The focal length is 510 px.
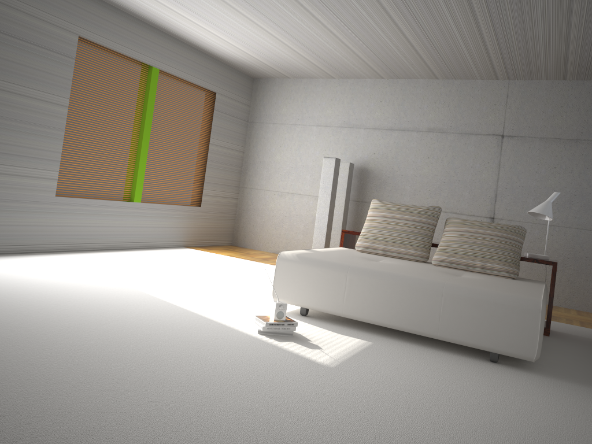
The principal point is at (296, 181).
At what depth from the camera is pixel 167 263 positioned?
6367 mm

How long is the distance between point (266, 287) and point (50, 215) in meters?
2.70

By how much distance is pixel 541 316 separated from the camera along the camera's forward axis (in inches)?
139

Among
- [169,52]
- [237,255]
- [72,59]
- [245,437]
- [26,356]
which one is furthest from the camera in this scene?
[237,255]

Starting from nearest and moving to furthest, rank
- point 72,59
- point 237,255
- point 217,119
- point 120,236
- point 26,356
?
point 26,356 < point 72,59 < point 120,236 < point 237,255 < point 217,119

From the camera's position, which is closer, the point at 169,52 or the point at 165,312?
the point at 165,312

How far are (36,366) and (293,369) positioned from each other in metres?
1.37

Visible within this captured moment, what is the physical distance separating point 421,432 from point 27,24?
18.0 feet

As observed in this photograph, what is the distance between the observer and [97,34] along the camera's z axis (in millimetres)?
6331

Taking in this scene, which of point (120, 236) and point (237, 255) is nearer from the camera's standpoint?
point (120, 236)

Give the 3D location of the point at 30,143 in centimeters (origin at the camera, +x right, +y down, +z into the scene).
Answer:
(-295, -42, 568)

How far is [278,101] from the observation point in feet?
30.4

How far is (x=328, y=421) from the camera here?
7.74 feet

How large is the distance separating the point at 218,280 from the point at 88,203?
2107 mm

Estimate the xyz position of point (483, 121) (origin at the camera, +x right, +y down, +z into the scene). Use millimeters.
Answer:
(2807, -889, 7648)

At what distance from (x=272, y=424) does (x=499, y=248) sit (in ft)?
11.0

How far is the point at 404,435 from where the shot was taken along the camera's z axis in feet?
7.58

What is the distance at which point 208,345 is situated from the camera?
10.7 ft

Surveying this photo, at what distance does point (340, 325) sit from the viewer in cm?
427

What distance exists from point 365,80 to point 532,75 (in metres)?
2.57

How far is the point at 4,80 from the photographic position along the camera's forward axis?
17.5 ft

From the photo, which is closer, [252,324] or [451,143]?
[252,324]

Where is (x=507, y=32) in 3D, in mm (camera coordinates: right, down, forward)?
(2359, -1659, 5690)
